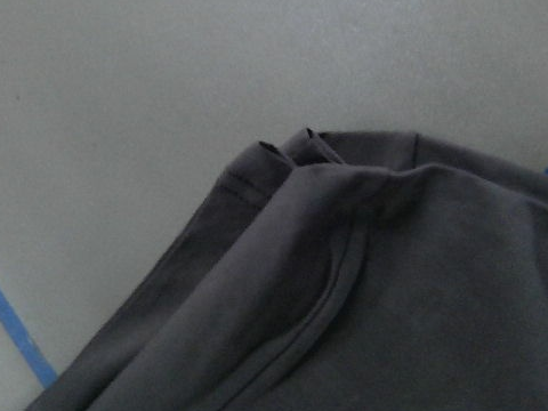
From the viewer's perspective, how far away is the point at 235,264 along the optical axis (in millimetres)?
203

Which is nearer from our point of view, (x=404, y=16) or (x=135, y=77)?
(x=404, y=16)

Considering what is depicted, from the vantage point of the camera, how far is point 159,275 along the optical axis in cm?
22.7

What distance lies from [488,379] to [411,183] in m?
0.07

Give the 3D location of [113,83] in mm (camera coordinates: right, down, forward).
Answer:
(-73, -55, 241)

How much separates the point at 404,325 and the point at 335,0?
129 mm

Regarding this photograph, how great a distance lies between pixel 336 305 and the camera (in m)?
0.20

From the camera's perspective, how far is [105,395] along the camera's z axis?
0.21 metres

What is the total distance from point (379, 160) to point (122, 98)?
11.9 cm

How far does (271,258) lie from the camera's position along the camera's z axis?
0.649 feet

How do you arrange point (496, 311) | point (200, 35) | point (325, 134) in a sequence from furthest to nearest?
point (200, 35) > point (325, 134) > point (496, 311)

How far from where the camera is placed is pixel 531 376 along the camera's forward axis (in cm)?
18.0

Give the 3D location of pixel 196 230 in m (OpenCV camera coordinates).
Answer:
(-0.033, 0.010, 0.222)

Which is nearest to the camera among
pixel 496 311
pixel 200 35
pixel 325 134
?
pixel 496 311

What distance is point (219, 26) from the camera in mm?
225

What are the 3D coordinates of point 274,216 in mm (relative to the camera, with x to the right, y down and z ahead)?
(0, 4, 201)

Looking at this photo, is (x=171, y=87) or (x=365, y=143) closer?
(x=365, y=143)

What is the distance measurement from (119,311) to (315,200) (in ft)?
0.34

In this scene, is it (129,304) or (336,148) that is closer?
(336,148)

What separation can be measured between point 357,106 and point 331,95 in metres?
0.01

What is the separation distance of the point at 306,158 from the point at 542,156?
0.273ft

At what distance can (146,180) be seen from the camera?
233mm

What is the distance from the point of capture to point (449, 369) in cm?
18.9
